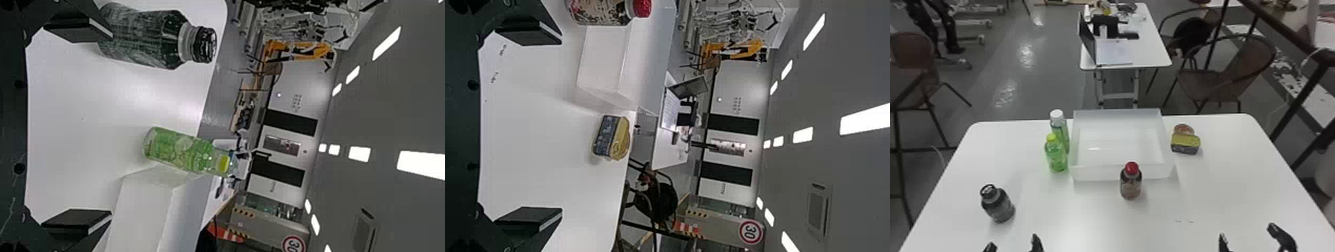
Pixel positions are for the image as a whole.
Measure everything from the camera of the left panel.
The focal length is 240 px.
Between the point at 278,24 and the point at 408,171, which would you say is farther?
the point at 278,24

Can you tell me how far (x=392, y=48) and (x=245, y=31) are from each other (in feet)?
10.098

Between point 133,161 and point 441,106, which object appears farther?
point 441,106

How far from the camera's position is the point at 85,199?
0.305 meters

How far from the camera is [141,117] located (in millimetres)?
394

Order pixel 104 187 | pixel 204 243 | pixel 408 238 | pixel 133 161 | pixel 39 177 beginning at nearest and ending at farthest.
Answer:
pixel 39 177 < pixel 104 187 < pixel 133 161 < pixel 204 243 < pixel 408 238

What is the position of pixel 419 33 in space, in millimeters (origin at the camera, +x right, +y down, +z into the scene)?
(3148, -1486, 3686)

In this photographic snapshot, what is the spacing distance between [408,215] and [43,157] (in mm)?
3723

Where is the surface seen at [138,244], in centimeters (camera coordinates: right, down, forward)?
(-12.9, 18.2, 35.9)

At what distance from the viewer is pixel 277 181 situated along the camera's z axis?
8.954 metres

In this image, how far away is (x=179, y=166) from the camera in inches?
16.03

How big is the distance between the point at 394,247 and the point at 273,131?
621.8 cm

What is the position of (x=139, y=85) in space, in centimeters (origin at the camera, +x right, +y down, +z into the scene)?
(-12.9, -6.3, 36.6)

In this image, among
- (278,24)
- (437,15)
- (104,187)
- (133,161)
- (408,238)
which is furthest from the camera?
(278,24)

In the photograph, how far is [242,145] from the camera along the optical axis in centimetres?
204.6

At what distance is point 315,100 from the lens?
8.456 meters

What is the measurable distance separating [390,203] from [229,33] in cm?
334.4

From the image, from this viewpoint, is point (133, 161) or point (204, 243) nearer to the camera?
point (133, 161)

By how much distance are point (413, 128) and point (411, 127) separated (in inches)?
2.92

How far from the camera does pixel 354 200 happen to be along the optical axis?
4.548m

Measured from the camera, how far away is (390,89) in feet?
13.777

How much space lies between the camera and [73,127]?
0.264m

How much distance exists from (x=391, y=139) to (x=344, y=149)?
225.8 centimetres
